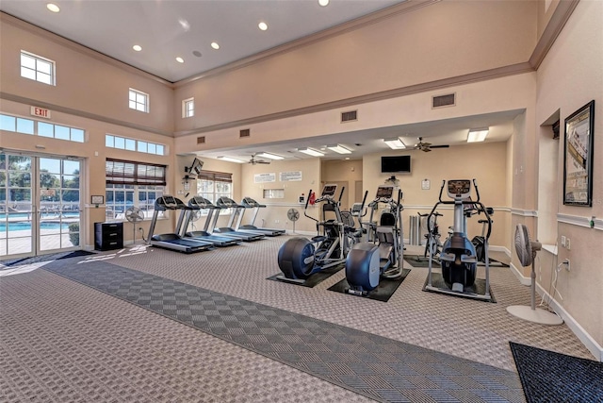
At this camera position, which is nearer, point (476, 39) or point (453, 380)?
point (453, 380)

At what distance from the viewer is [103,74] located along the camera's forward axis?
7605 millimetres

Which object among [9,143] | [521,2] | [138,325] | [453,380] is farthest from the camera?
[9,143]

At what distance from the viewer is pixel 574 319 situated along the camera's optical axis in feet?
9.64

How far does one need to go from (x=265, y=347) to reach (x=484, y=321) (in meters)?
2.52

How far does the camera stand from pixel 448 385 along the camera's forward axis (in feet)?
6.77

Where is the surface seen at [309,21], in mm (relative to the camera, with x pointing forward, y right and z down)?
(6328, 183, -4110)

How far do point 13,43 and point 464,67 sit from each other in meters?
9.35

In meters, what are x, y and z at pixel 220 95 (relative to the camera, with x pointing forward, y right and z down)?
(8.47, -2.49, -3.23)

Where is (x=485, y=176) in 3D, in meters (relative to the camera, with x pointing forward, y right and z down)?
(7.88, 5.24, -0.72)

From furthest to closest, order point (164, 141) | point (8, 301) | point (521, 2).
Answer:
point (164, 141), point (521, 2), point (8, 301)

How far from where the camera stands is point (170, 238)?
7.84 m

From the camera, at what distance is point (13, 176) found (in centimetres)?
617

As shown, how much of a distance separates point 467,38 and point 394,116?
5.82 ft

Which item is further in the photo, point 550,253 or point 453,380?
point 550,253

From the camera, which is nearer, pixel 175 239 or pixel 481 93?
pixel 481 93

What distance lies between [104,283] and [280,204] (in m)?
7.49

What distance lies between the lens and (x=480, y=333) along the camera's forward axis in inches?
114

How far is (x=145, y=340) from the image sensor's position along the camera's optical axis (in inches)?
106

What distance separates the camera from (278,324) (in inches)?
121

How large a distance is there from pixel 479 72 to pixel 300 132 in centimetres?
384

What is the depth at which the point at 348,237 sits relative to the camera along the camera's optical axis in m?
6.21

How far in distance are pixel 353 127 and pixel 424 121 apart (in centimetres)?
148
